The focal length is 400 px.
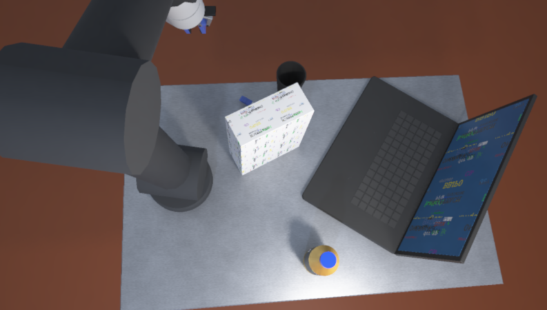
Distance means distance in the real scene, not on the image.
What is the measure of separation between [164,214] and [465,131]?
70.2 centimetres

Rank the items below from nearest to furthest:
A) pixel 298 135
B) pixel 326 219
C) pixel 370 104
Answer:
pixel 298 135, pixel 326 219, pixel 370 104

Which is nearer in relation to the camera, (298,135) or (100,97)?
(100,97)

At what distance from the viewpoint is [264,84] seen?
0.980 meters

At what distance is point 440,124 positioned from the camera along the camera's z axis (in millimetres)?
968

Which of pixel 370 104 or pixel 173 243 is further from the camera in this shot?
pixel 370 104

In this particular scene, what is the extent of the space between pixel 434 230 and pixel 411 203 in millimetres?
128

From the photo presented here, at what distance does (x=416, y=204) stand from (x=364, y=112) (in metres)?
0.244

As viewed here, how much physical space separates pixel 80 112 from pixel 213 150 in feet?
1.988

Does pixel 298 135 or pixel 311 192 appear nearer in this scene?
pixel 298 135

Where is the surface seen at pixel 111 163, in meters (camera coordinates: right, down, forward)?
(-0.138, 0.007, 0.343)

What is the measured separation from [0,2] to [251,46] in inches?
49.99

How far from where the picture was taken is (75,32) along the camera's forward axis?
0.389m

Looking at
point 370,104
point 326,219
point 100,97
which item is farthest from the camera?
point 370,104

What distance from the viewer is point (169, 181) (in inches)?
26.29

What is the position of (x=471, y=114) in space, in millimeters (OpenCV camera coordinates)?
(990, -202, 2009)

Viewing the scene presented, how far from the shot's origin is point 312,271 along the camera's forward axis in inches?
31.57

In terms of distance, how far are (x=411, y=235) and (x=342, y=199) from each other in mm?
163

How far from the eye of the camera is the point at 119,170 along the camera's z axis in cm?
35.4

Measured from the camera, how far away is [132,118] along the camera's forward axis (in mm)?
339

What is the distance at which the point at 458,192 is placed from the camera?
790 millimetres

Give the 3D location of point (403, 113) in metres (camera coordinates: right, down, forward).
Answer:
(0.314, -0.099, 0.968)

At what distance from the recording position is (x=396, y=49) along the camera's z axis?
6.834 feet
